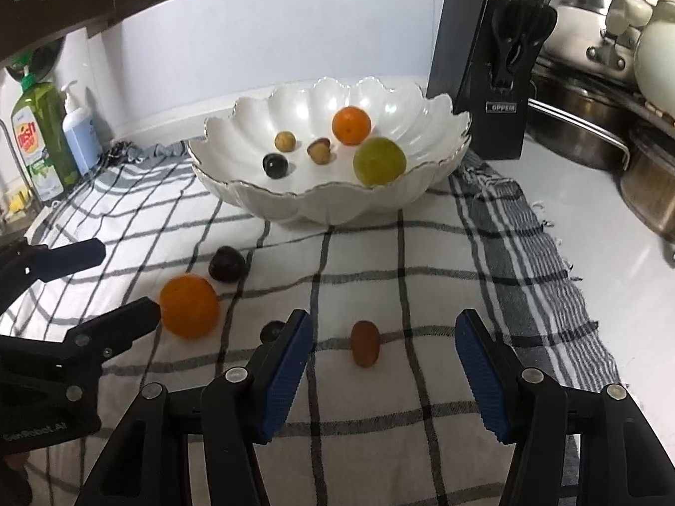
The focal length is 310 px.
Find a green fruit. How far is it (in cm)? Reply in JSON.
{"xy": [380, 161], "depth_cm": 26.4}
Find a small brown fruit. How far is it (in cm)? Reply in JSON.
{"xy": [366, 343], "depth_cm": 17.0}
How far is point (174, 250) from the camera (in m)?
0.238
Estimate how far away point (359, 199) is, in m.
0.203
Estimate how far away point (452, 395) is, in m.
0.154
